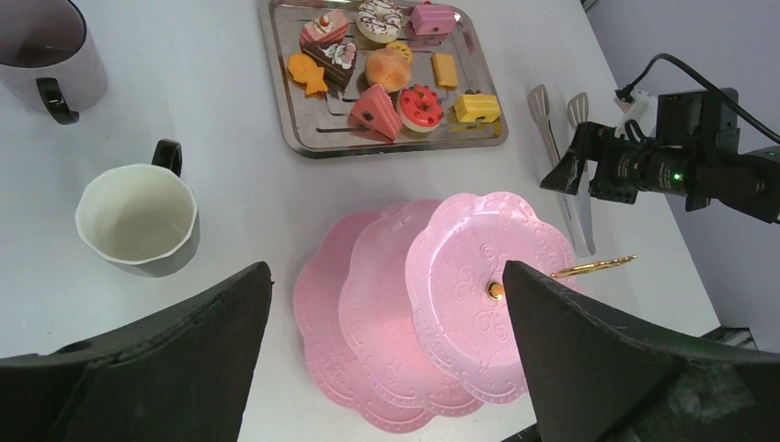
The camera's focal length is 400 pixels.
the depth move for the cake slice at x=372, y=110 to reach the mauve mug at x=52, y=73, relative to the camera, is closer
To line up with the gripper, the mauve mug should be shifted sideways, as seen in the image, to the right.
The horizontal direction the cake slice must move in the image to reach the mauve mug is left.
